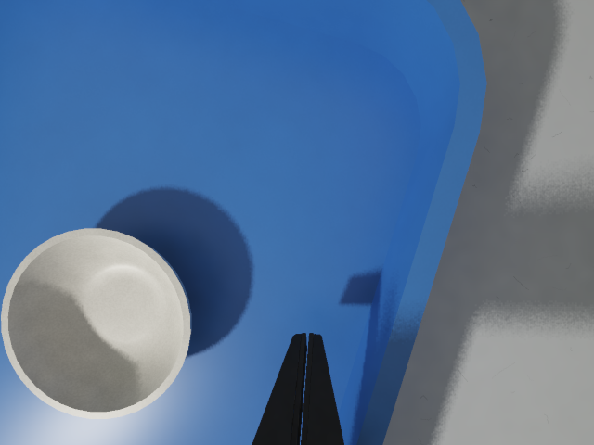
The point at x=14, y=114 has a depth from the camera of 18.0 cm.
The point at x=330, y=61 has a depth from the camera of 15.9 cm.
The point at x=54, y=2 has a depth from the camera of 17.5 cm.
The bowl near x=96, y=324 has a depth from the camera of 17.4 cm.
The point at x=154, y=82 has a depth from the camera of 17.0 cm.
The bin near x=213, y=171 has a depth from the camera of 16.8 cm.
